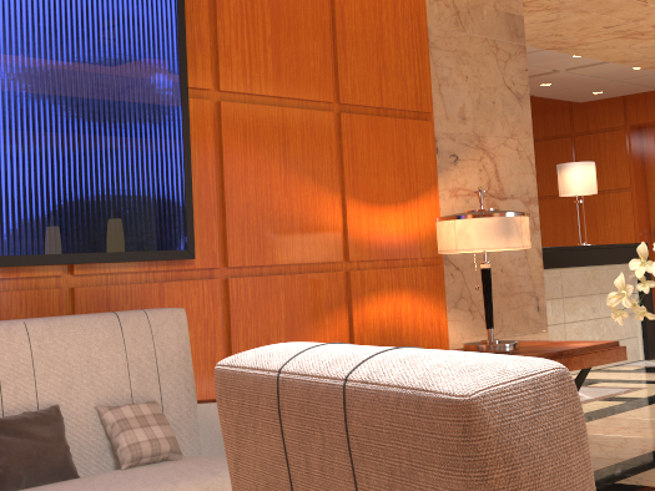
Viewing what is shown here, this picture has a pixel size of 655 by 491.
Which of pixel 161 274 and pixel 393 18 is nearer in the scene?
pixel 161 274

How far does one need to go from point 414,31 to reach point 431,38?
20 centimetres

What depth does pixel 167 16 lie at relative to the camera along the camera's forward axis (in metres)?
4.72

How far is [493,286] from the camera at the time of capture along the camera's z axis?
6494mm

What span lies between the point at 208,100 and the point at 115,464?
1.69 metres

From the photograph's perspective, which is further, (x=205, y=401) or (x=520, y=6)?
(x=520, y=6)

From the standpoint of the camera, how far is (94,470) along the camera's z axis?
400cm

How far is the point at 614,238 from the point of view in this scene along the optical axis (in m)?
14.2

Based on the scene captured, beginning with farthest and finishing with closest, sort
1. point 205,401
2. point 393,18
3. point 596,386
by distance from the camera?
1. point 596,386
2. point 393,18
3. point 205,401

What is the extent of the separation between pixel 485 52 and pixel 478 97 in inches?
12.0

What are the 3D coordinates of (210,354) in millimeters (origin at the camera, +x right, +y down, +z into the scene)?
(-507, 468, 4865)

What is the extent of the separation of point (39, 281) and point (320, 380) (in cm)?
340

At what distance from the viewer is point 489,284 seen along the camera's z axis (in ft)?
17.6

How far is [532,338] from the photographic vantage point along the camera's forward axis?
6748 millimetres

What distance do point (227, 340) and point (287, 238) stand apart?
584 millimetres

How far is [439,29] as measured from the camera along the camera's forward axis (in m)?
6.28

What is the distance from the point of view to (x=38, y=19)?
4255mm

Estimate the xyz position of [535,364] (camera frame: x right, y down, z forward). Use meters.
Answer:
(0.17, 0.10, 0.92)

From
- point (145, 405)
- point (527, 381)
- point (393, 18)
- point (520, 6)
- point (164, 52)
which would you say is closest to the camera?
point (527, 381)

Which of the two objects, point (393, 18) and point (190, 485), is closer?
point (190, 485)

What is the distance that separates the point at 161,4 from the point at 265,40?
2.16 feet

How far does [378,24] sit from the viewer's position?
19.1ft

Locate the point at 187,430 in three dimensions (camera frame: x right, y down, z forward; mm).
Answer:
(-534, 704, 4333)
